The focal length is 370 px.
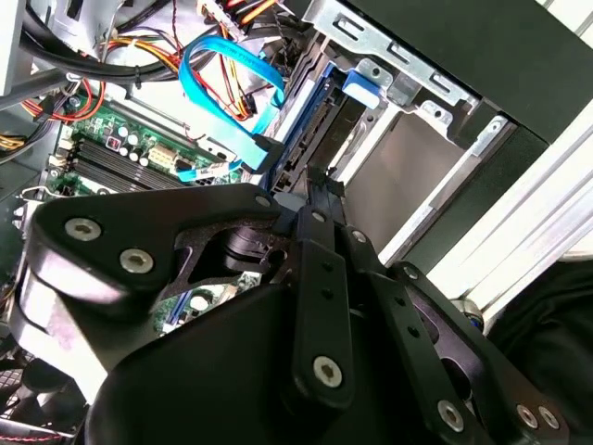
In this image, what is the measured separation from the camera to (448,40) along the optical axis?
0.457 ft

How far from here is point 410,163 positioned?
253 millimetres

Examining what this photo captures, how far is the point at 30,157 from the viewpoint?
0.331 metres

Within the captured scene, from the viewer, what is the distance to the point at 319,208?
0.139 m

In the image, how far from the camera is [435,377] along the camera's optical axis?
0.075 m

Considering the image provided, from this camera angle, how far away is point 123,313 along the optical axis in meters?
0.068

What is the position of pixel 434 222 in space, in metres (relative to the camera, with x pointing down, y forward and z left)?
(0.001, 0.182, -0.069)

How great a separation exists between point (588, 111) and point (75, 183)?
1.550 ft

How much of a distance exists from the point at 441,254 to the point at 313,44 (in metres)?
0.147

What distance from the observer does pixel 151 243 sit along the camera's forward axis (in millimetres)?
76

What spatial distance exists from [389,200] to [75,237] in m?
0.225

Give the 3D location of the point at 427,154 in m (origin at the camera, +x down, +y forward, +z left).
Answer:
(-0.042, 0.230, -0.083)

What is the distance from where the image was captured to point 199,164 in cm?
32.8

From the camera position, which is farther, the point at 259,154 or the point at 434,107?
the point at 434,107

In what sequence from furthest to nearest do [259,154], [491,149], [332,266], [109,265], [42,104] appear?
[42,104] > [491,149] > [259,154] > [332,266] > [109,265]

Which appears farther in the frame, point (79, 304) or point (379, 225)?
point (379, 225)

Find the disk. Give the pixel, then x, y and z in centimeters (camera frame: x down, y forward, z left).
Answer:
(310,116), at (-5.0, 17.7, -0.8)

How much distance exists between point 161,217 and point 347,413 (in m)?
0.057
